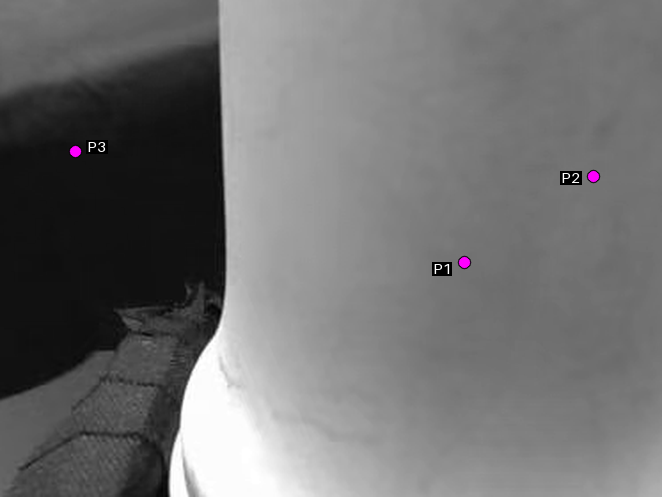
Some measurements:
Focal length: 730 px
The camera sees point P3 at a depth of 20 cm.
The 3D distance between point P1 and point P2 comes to 1 cm.
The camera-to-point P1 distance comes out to 5 cm.
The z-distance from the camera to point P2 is 5 cm.
